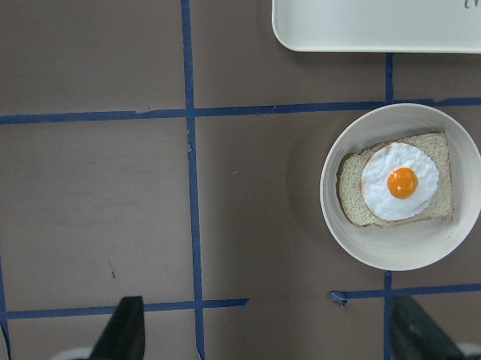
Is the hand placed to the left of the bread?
Yes
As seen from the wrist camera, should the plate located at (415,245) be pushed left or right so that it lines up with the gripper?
Left
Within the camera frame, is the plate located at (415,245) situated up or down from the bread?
Down
